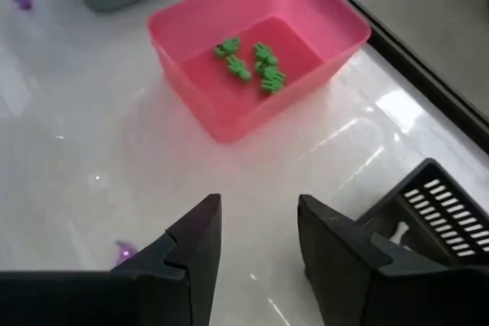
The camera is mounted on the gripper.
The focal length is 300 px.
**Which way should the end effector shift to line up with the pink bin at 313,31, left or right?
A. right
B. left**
A

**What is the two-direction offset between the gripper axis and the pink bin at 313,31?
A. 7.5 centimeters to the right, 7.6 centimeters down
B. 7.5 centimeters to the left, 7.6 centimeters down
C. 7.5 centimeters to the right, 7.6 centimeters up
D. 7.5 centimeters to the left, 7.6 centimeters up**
C

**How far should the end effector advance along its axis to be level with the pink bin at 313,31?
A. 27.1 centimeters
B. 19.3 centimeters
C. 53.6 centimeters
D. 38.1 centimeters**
A

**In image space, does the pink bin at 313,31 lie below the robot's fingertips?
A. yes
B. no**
B

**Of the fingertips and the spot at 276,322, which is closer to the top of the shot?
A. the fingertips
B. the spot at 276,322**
A

